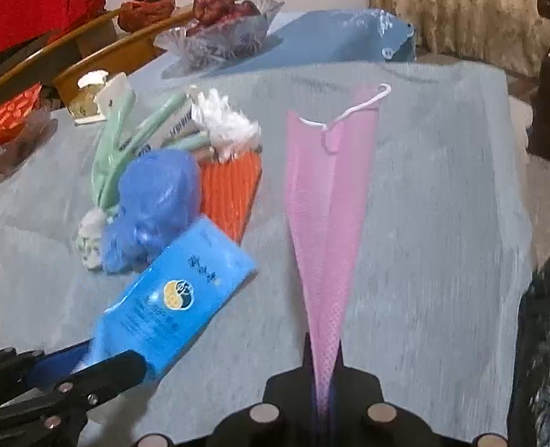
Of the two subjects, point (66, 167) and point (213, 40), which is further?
point (213, 40)

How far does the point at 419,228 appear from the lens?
0.701 feet

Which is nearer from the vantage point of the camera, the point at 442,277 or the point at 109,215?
the point at 442,277

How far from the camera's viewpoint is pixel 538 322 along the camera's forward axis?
0.12m

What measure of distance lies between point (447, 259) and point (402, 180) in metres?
0.09

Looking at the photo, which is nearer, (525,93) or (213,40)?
(213,40)

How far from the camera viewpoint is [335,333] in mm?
101

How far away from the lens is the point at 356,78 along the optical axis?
383mm

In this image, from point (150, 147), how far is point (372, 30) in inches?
27.12

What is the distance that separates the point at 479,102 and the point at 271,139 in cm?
20.0

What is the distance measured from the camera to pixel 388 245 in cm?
21.3

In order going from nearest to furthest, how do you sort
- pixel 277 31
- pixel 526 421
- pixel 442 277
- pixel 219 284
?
pixel 526 421
pixel 442 277
pixel 219 284
pixel 277 31

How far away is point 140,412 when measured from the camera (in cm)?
17.0

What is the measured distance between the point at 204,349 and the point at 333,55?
21.22 inches

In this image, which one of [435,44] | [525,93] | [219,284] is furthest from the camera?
[435,44]

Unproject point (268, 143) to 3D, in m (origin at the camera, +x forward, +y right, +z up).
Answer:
(0.337, -0.007, 0.078)

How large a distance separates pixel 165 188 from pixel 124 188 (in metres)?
0.04

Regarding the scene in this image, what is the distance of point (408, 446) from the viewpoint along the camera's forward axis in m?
0.06

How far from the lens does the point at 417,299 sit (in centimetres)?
17.8

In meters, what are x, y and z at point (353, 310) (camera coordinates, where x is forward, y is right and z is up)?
(0.187, 0.043, -0.048)

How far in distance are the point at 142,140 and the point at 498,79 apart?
1.171ft

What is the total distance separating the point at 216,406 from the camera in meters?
0.17

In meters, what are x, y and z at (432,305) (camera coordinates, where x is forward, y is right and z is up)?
(0.172, 0.083, -0.043)
